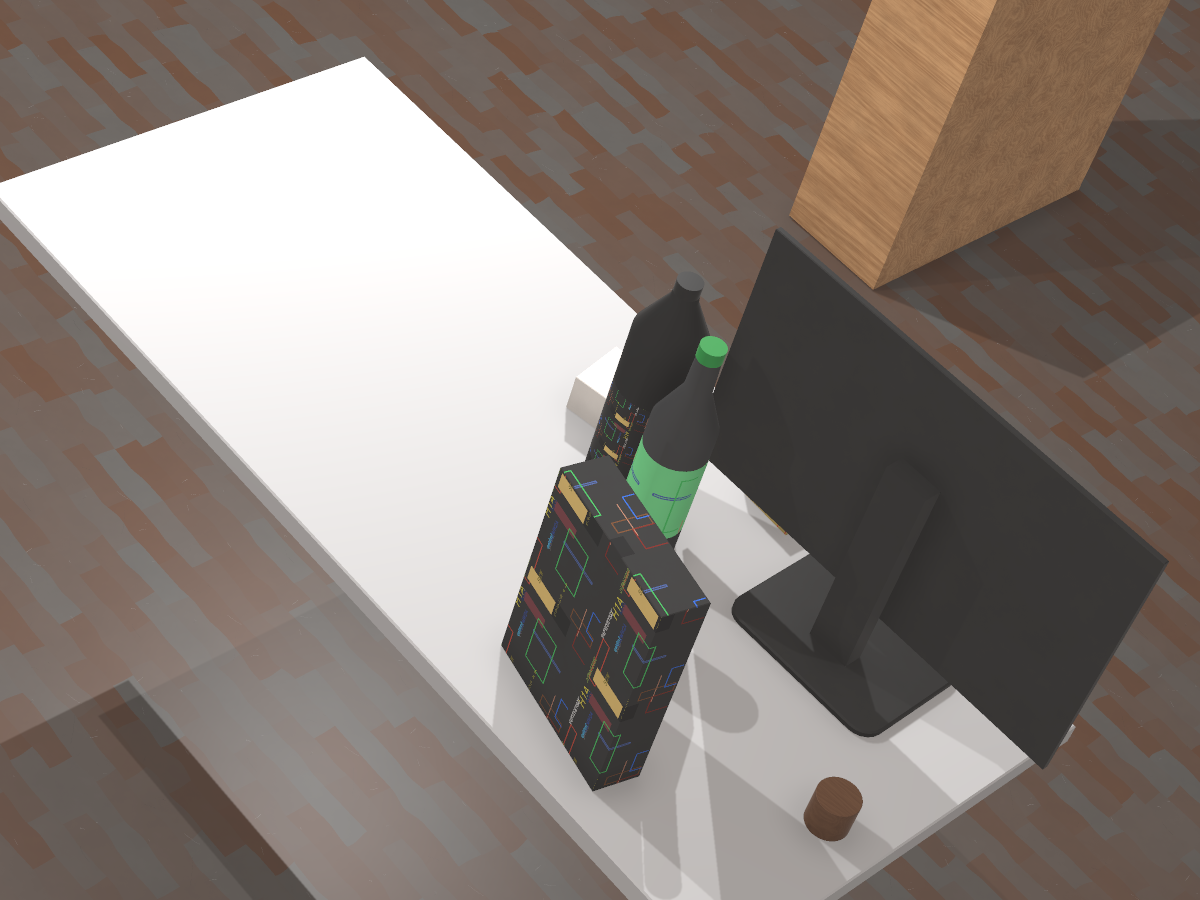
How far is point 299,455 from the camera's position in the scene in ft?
9.43

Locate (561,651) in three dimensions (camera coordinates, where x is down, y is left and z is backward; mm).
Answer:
(204, 39, -2644)

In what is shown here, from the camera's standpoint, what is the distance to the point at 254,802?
348.8 cm

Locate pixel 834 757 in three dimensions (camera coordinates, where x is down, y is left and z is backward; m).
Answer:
(0.324, -0.247, -2.760)

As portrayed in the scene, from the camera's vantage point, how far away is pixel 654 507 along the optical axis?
2.83 metres

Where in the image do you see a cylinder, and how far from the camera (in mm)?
(833,809), 2654 mm

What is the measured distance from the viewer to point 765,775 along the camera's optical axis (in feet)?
8.93

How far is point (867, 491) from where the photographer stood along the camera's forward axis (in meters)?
2.75

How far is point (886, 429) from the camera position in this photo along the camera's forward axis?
2.69m

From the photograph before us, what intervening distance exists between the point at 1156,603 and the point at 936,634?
4.949 feet

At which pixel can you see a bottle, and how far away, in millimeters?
[679,443], 2757 millimeters

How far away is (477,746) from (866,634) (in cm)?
96.9

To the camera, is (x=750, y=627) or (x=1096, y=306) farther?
(x=1096, y=306)

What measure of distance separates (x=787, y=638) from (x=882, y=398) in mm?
320

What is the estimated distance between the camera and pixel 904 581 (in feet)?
9.05

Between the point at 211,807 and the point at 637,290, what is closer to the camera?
the point at 211,807

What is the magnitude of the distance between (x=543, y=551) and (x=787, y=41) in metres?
2.55

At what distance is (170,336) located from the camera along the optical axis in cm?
295.4

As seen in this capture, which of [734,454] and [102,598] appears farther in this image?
[102,598]
